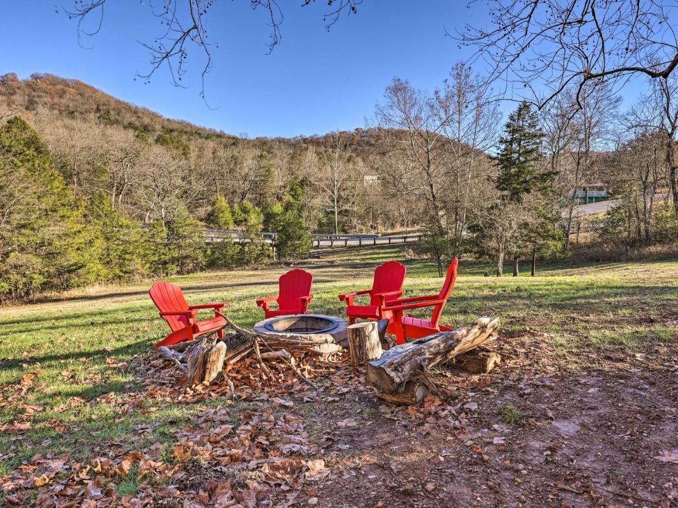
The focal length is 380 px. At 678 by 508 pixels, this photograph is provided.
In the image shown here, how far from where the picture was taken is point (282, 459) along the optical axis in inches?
103

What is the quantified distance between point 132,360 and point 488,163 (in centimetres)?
2069

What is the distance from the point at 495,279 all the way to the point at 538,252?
838 centimetres

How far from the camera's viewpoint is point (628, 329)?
5.07m

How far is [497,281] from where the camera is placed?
11298 millimetres

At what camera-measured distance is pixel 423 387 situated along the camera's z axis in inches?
133

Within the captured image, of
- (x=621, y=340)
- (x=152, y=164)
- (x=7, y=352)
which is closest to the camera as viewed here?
(x=621, y=340)

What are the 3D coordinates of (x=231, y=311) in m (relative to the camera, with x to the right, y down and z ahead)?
(-2.26, 1.21, 7.95)

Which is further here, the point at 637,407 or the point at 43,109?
the point at 43,109

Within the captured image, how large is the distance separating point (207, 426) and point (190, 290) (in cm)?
1275

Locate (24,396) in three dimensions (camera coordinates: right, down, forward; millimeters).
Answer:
(-3273, 1483, 3882)

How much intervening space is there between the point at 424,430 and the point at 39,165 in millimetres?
23135

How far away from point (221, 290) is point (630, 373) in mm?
12059

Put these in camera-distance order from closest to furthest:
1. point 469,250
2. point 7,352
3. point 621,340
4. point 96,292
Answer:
point 621,340
point 7,352
point 96,292
point 469,250

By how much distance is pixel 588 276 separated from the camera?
38.7 feet

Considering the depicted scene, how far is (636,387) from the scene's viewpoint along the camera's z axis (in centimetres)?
342

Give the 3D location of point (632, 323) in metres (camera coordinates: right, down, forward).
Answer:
(4.03, 0.96, 5.34)

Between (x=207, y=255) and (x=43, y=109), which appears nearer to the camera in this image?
(x=207, y=255)

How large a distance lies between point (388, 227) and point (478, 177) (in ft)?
88.3

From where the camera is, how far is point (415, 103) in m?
19.8

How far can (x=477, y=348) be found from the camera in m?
4.20

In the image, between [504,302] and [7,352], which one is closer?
[7,352]

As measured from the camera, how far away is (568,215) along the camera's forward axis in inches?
944
